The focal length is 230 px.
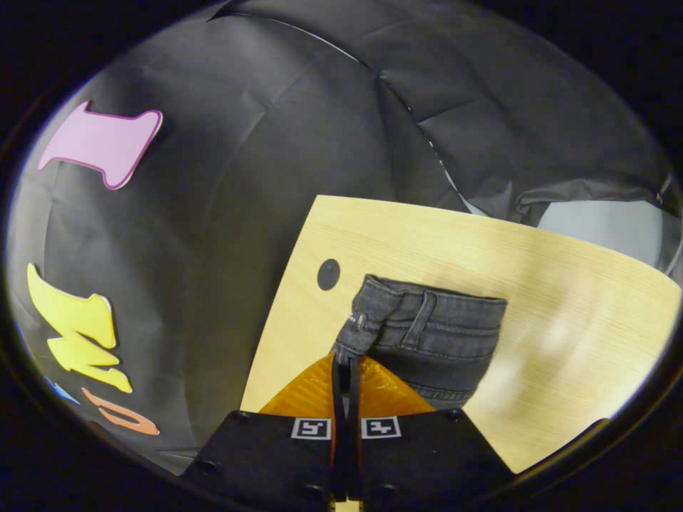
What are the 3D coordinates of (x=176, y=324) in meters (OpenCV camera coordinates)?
(-0.326, 0.151, 0.350)

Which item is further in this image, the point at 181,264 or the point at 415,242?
the point at 181,264

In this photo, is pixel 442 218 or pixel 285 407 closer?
pixel 285 407

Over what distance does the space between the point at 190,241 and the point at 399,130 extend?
573mm

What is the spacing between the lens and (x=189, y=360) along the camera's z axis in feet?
1.22

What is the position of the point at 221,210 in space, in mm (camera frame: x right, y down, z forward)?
(-220, -97, 374)

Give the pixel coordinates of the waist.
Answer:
[435,318]

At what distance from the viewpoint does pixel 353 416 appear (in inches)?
2.73

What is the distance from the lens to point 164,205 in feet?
1.01

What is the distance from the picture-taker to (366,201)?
1.130 ft

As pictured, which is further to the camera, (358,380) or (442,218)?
(442,218)

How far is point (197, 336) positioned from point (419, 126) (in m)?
0.86

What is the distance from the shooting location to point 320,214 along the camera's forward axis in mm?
432

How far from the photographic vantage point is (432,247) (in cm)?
23.1

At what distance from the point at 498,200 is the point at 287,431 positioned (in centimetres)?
99.3

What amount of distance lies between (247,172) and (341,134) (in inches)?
8.63

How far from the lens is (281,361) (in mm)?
385

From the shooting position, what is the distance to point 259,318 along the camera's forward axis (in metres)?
0.48
